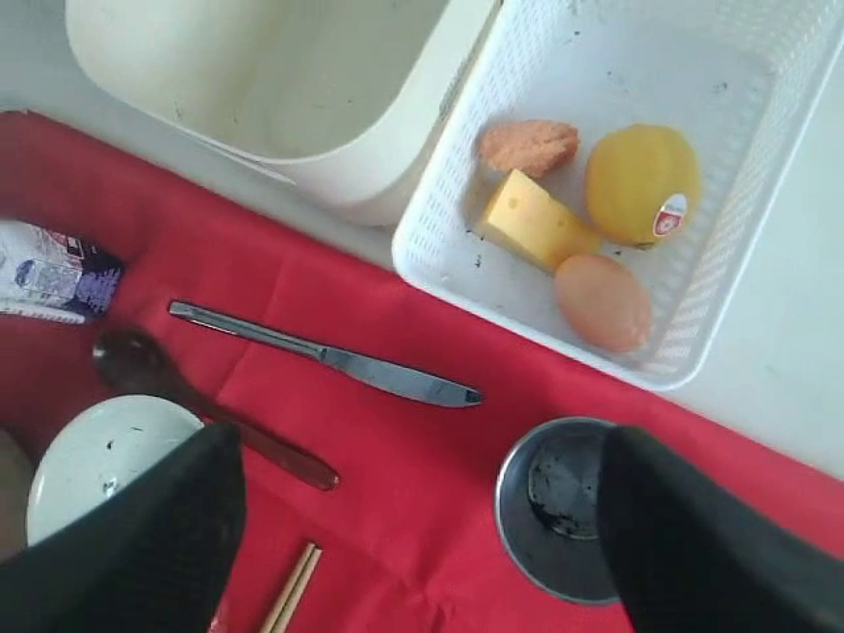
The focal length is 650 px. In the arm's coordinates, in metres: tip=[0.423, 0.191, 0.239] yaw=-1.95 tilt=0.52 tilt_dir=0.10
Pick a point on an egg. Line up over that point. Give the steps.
Egg: pixel (602, 300)
Where the gripper would land: (523, 391)
Gap right in the picture ≈ 0.042 m
Gap up in the picture ≈ 0.049 m
Picture right, in the arm's axes = (cos(yaw), sin(yaw)) = (cos(-1.95), sin(-1.95)) = (-0.370, -0.929)
Picture up, in the arm's axes = (-sin(yaw), cos(yaw)) = (0.929, -0.370)
Move = gap right * picture right + gap up * picture up = 0.042 * (-0.370, -0.929) + 0.049 * (0.929, -0.370) = (0.030, -0.057) m
Goal = tip + move = (0.423, 0.191) + (0.030, -0.057) = (0.453, 0.134) m
Length of the move = sqrt(0.030^2 + (-0.057)^2) = 0.064 m
Lined up before moving (within 0.02 m)? 0.064 >= 0.02, so no
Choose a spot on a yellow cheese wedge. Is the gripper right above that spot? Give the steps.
Yellow cheese wedge: pixel (522, 218)
Where the gripper would land: (523, 391)
Gap right in the picture ≈ 0.002 m
Gap up in the picture ≈ 0.093 m
Picture right, in the arm's axes = (cos(yaw), sin(yaw)) = (cos(-1.95), sin(-1.95)) = (-0.370, -0.929)
Picture up, in the arm's axes = (-sin(yaw), cos(yaw)) = (0.929, -0.370)
Move = gap right * picture right + gap up * picture up = 0.002 * (-0.370, -0.929) + 0.093 * (0.929, -0.370) = (0.086, -0.036) m
Goal = tip + move = (0.423, 0.191) + (0.086, -0.036) = (0.509, 0.155) m
Length of the move = sqrt(0.086^2 + (-0.036)^2) = 0.093 m
Lined up (within 0.02 m)? 0.093 >= 0.02, so no
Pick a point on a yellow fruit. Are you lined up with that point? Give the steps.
Yellow fruit: pixel (642, 172)
Where the gripper would land: (523, 391)
Gap right in the picture ≈ 0.061 m
Gap up in the picture ≈ 0.111 m
Picture right, in the arm's axes = (cos(yaw), sin(yaw)) = (cos(-1.95), sin(-1.95)) = (-0.370, -0.929)
Picture up, in the arm's axes = (-sin(yaw), cos(yaw)) = (0.929, -0.370)
Move = gap right * picture right + gap up * picture up = 0.061 * (-0.370, -0.929) + 0.111 * (0.929, -0.370) = (0.081, -0.098) m
Goal = tip + move = (0.423, 0.191) + (0.081, -0.098) = (0.504, 0.093) m
Length of the move = sqrt(0.081^2 + (-0.098)^2) = 0.127 m
Lined up (within 0.02 m)? 0.127 >= 0.02, so no
